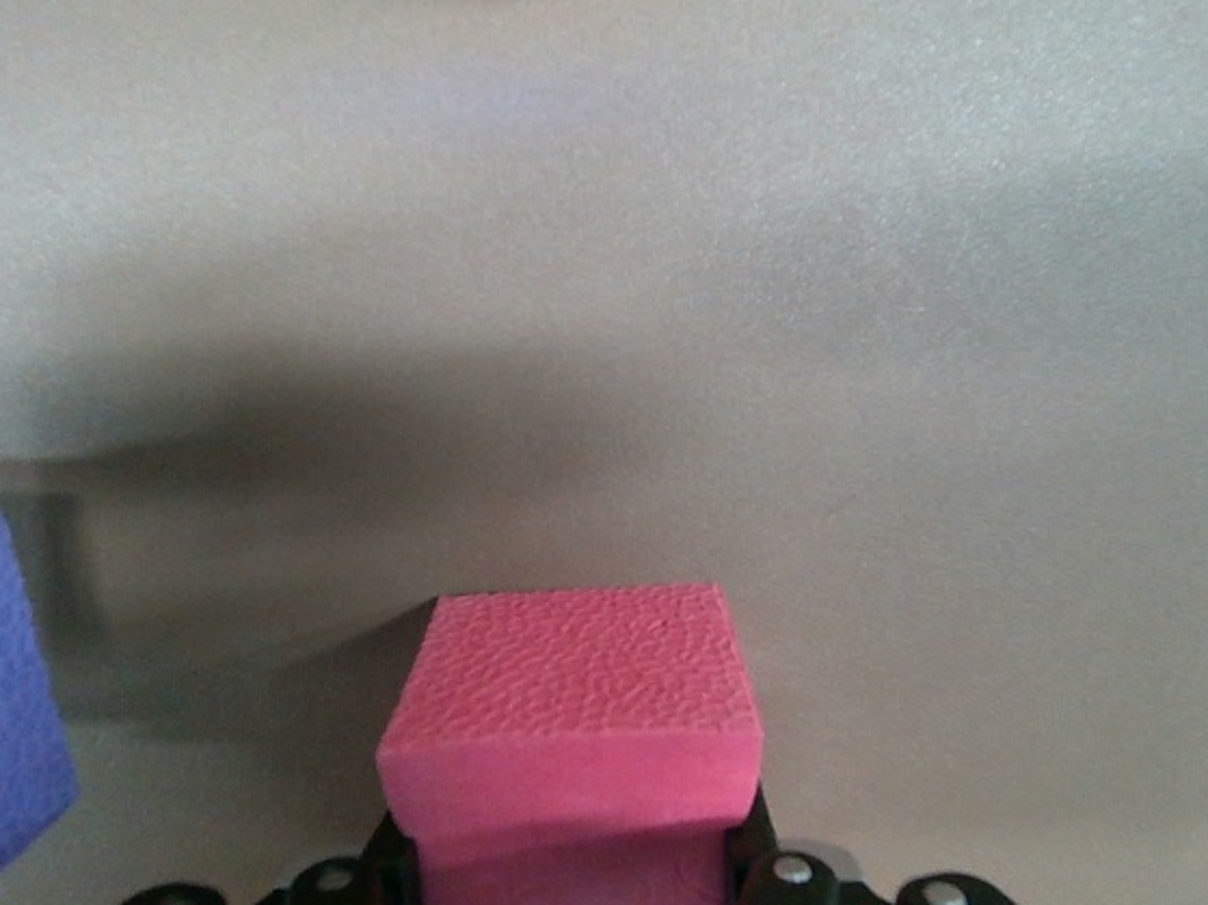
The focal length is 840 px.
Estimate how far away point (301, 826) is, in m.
0.196
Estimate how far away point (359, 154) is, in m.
0.160
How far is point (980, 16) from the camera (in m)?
0.155
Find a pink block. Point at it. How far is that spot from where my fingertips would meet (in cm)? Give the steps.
Where the fingertips would meet: at (585, 791), depth ≈ 16.4 cm
Pink block: at (571, 752), depth ≈ 12.0 cm
Forward = object depth − fingertip depth = 12.0 − 16.4 = -4.4 cm
Right of the fingertips ≈ 0.1 cm
Down from the fingertips ≈ -2.2 cm
Straight-line distance = √(forward² + right² + down²) = √((-4.4)² + 0.1² + (-2.2)²) = 4.9 cm
